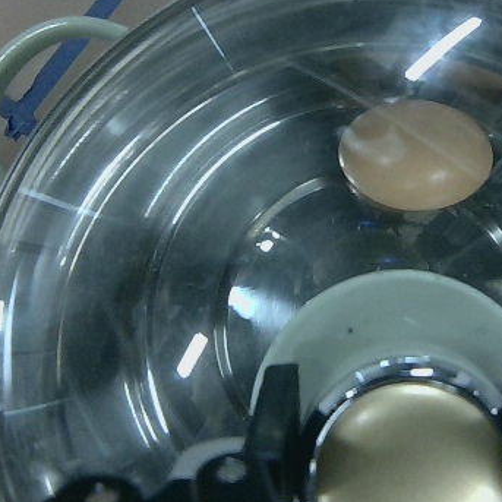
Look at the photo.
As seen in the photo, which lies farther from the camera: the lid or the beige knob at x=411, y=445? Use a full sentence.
For the lid versus the beige knob at x=411, y=445, the deeper object is the lid.
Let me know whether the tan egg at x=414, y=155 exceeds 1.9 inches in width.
Yes
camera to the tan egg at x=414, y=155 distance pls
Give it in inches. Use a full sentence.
The tan egg at x=414, y=155 appears at a camera distance of 10.3 inches.
